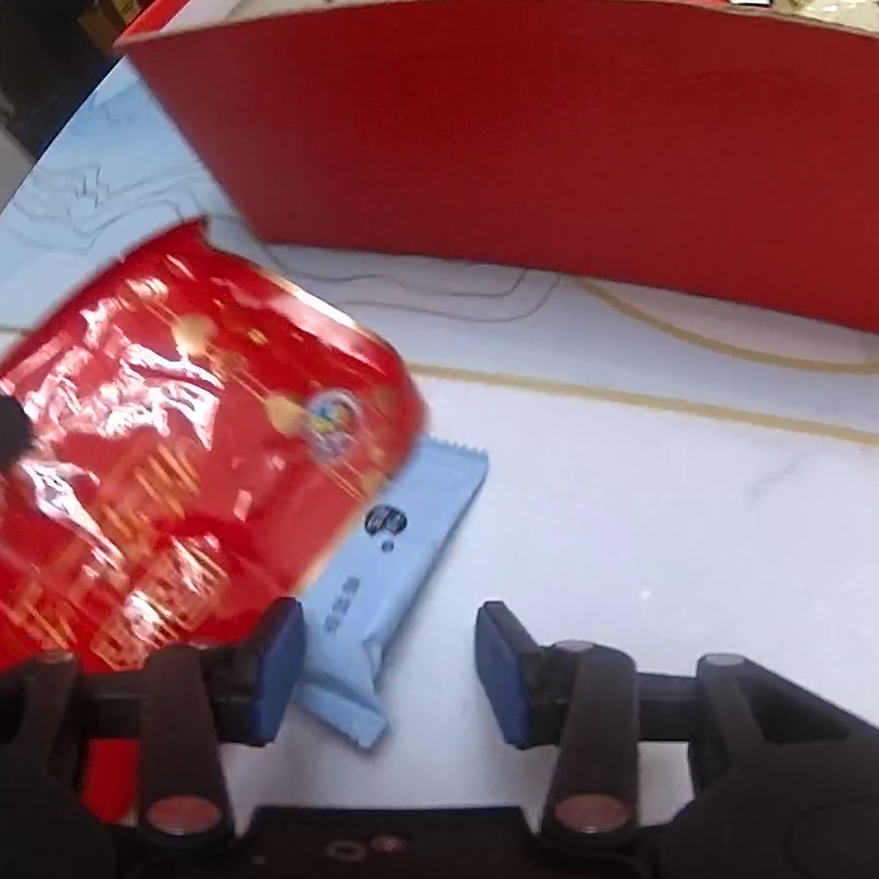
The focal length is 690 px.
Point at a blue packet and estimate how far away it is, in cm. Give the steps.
Location: (383, 566)
Opposite edges: (319, 721), (433, 438)
Size in pixels = √((433 − 319)² + (721 − 438)²) = 305 px
Physical size ≈ 8.4 cm
Depth = focal length × physical size ÷ size in pixels = 690 × 8.4 ÷ 305 = 19.0 cm
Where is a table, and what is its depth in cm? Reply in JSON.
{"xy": [730, 528], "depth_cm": 16.5}
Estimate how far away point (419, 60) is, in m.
0.143
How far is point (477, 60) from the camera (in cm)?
13.6
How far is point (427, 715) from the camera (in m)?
0.172
